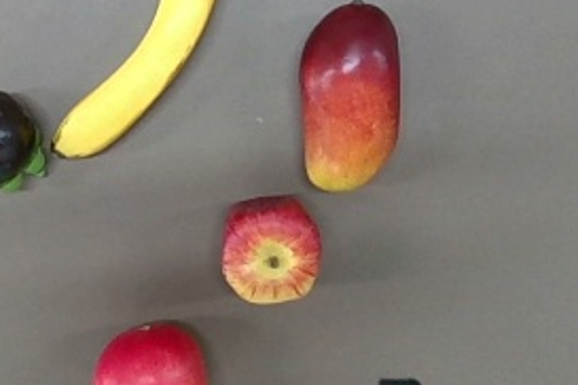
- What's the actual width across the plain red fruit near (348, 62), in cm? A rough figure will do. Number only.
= 6
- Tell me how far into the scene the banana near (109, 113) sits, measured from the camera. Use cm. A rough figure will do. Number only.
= 53
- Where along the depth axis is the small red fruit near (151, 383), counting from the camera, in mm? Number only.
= 522
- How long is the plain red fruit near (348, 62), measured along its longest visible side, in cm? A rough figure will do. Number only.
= 12
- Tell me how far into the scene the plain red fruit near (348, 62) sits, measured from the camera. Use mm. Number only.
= 494
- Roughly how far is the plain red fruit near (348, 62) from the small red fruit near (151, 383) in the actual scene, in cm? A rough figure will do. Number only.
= 24
